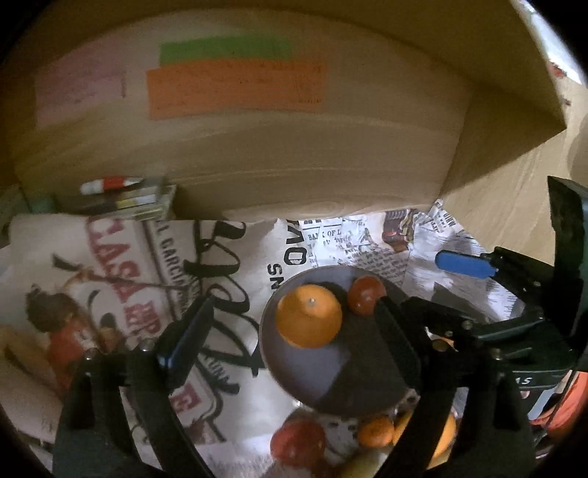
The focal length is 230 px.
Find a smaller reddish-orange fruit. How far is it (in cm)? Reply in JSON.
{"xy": [366, 299], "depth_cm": 23.8}
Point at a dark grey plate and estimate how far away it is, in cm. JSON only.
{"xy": [330, 382], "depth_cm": 19.1}
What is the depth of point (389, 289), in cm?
27.5
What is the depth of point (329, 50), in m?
0.197
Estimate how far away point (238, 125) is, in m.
0.233
